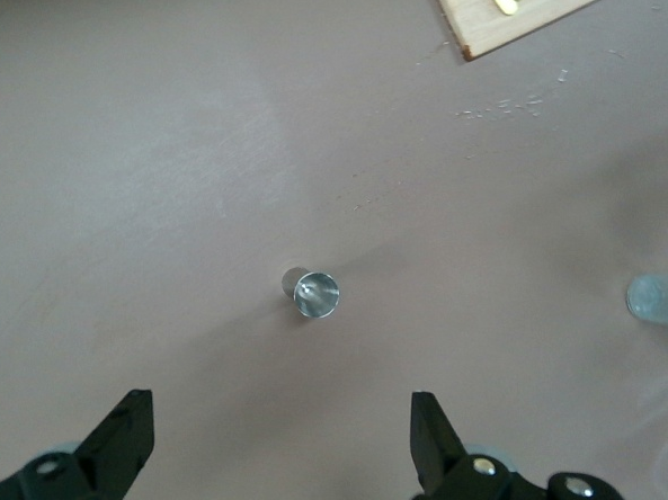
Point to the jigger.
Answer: [315, 292]
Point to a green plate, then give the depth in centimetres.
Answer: No green plate in view, so I can't say.
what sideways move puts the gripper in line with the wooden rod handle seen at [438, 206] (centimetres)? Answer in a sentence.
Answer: I can't see the wooden rod handle here.
